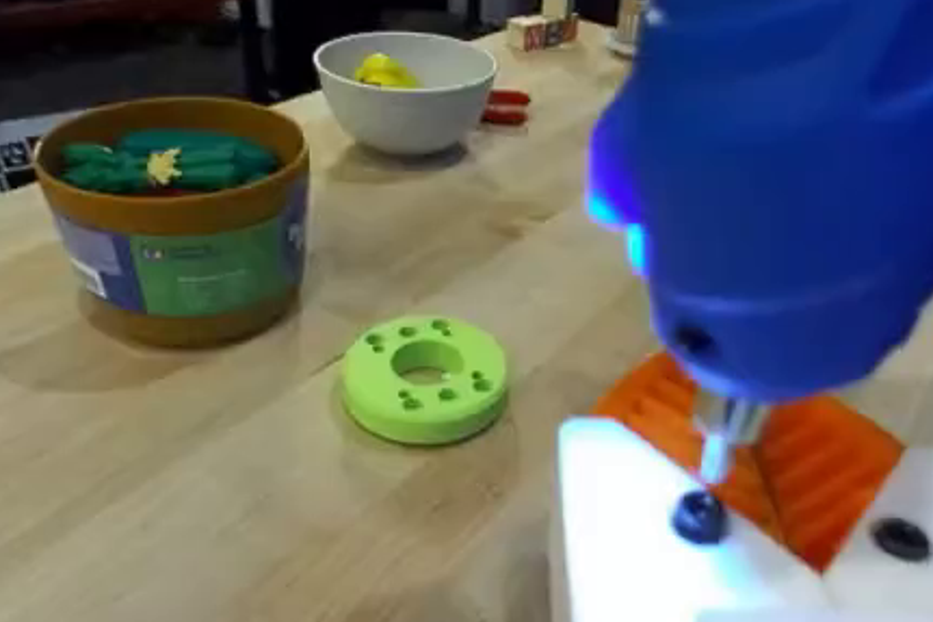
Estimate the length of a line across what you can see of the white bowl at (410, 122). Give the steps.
True span ≈ 12.8 cm
Opposite edges: (325, 94), (488, 94)
Span in pixels = 488 − 325 = 163 px
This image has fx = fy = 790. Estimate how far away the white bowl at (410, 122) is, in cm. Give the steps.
Distance = focal length × true span ÷ span in pixels = 790 × 12.8 ÷ 163 = 62.0 cm
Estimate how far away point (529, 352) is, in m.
0.466
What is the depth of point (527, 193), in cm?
63.5
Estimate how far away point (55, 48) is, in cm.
329.0
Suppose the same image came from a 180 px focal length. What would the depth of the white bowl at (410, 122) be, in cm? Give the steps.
Distance = focal length × true span ÷ span in pixels = 180 × 12.8 ÷ 163 = 14.1 cm
